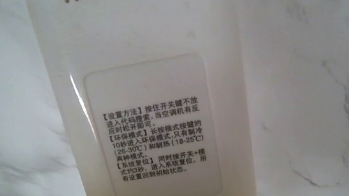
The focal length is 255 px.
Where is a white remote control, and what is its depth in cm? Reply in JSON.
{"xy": [160, 120], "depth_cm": 6.9}
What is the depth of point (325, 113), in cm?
15.0
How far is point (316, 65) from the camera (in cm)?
15.2
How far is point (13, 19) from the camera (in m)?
0.231
